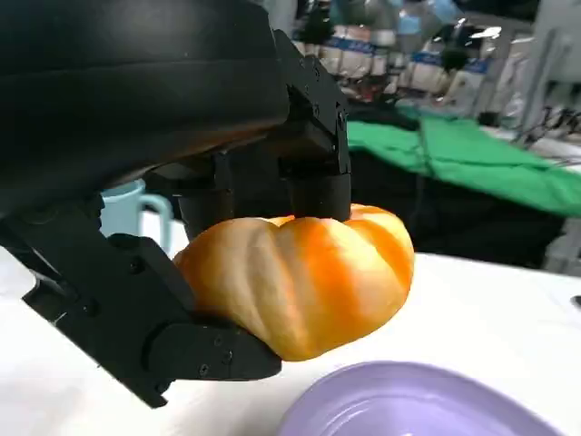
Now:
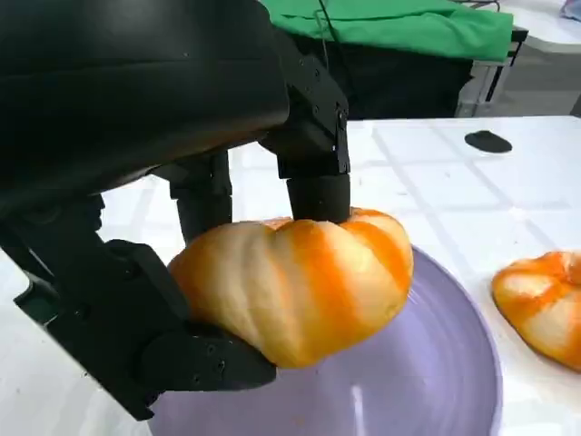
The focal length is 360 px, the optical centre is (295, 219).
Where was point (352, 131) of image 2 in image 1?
[448, 269]
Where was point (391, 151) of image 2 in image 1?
[492, 300]
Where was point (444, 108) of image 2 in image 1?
[529, 261]
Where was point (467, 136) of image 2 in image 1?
[572, 298]
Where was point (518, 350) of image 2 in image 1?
out of view
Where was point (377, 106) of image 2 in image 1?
[461, 243]
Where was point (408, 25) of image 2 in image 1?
[503, 175]
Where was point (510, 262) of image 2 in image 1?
out of view
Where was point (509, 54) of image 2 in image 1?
out of view
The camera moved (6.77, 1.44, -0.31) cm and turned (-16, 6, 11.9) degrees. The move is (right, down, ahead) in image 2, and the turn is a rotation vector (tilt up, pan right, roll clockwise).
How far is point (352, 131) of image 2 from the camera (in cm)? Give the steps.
Match in image 1: (448, 269)
Lens distortion: small
Without the rotation = (448, 269) rotated by (16, -6, -11.9) degrees = (403, 140)
Disparity in x = 403 - 352 = 51 px
Pixels from centre = 403 - 295 = 108 px
Depth = (focal length * move right - pixels from centre * move ahead) / disparity = (360 * 6.77 - 108 * (-0.31)) / 51 = (2437.2 - (-33.48)) / 51 = 2470.68 / 51 = 48.4 cm
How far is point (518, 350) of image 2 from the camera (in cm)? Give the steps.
Match in image 1: out of view, so can't triangulate
Depth by eye: about 22.3 cm
